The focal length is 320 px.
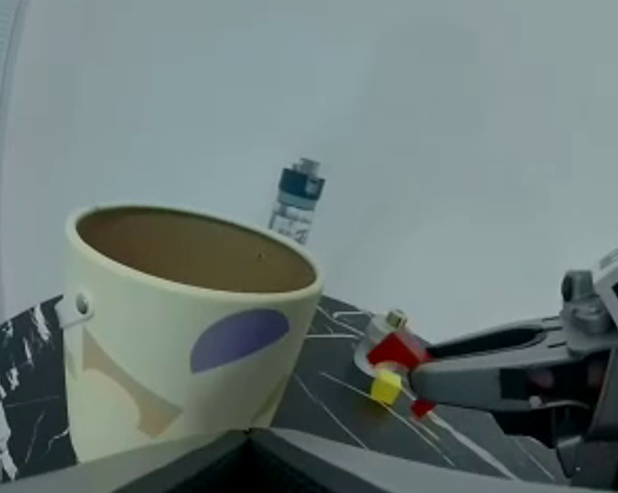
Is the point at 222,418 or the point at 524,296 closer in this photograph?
the point at 222,418

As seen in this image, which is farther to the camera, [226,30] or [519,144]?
[226,30]

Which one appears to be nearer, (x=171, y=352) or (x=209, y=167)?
(x=171, y=352)

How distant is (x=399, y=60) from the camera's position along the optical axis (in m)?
0.69

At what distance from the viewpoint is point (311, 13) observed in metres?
0.71

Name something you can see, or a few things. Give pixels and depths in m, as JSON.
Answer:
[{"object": "container", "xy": [190, 340], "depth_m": 0.136}]

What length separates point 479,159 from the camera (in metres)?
0.69

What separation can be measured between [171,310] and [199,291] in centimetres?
1.5

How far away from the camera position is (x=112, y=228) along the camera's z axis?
0.23 metres

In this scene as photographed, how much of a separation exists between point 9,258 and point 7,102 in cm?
55.7

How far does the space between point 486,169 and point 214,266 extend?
655mm

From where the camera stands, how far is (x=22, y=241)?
0.88m

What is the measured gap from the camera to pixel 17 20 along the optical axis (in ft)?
2.04

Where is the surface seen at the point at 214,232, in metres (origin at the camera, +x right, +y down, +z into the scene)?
(-0.089, -0.014, 0.290)

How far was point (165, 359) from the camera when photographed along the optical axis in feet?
0.45

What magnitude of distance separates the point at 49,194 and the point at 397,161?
3.716 feet

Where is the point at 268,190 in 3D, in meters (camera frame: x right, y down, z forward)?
(-0.099, -0.142, 0.794)

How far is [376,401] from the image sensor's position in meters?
0.40
